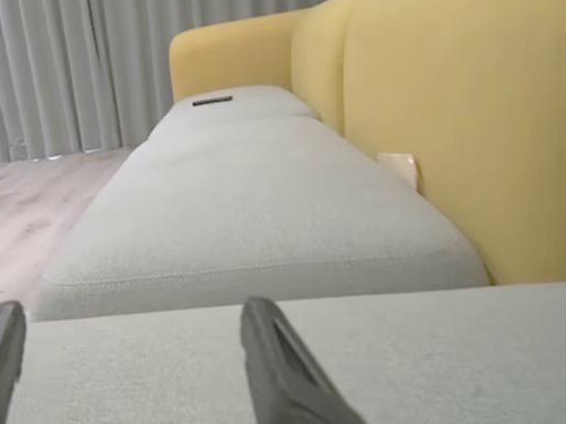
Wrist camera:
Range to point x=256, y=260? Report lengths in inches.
25.7
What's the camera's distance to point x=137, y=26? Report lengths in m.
3.564
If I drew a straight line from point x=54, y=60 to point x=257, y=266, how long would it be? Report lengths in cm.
345.8
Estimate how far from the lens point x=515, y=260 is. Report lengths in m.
0.680
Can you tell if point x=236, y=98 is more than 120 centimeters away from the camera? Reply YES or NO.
YES
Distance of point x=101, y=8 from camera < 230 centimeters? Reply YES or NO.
NO
